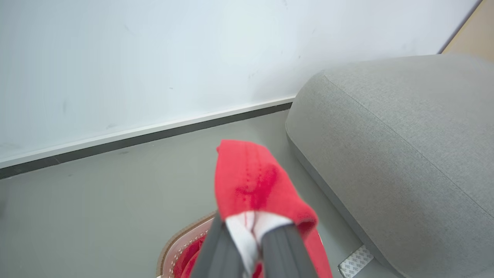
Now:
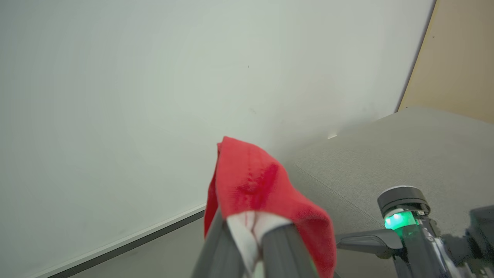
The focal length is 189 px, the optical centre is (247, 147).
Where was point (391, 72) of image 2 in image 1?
[454, 1]
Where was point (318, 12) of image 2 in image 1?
out of view
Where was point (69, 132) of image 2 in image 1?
out of view
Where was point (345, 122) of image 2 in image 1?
[383, 54]
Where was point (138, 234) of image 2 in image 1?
[128, 132]
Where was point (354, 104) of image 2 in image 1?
[400, 32]
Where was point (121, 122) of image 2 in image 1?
out of view
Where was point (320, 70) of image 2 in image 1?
out of view
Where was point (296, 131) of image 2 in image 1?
[327, 46]
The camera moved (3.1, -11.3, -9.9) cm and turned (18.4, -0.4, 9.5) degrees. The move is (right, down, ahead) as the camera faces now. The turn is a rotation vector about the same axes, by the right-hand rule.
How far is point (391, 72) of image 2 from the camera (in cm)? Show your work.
Match in image 1: (454, 1)
Lens distortion: too large to triangulate
Estimated depth: about 118.4 cm
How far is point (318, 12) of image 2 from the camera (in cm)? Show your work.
Match in image 1: out of view, so can't triangulate
Estimated depth: about 70.6 cm
